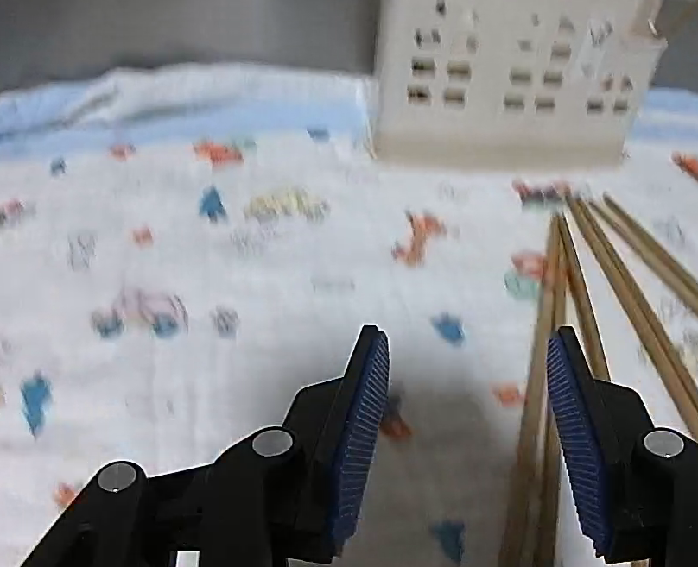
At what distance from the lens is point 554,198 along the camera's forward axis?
1.081ft

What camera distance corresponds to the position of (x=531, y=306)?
268 mm

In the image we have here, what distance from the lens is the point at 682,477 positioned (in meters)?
0.06

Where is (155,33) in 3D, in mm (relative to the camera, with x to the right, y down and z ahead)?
(-157, -181, 357)

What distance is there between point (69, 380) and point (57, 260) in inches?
3.28

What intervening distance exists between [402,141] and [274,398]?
0.627 feet

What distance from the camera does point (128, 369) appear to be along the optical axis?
0.23 m

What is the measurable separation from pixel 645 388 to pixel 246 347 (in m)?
0.19

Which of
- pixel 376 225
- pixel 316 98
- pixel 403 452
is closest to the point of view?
pixel 403 452

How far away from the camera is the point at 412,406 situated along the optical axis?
22.9 centimetres

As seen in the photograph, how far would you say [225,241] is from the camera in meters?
0.29

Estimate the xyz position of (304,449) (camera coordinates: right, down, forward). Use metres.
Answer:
(-0.008, 0.027, 0.085)

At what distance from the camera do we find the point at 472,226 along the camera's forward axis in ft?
1.02

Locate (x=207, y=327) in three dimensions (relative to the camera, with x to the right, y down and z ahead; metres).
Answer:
(-0.070, 0.023, 0.255)

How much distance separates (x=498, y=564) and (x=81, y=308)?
8.98 inches

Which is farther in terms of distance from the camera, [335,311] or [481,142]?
[481,142]

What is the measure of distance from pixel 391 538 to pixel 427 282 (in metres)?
0.14

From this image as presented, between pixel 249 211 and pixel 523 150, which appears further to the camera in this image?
pixel 523 150

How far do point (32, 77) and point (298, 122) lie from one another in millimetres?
239

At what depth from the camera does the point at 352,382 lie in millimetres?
107

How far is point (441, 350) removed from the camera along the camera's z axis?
0.25 metres

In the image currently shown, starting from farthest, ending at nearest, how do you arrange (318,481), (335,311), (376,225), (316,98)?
(316,98) → (376,225) → (335,311) → (318,481)

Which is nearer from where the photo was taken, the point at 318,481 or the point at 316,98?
the point at 318,481
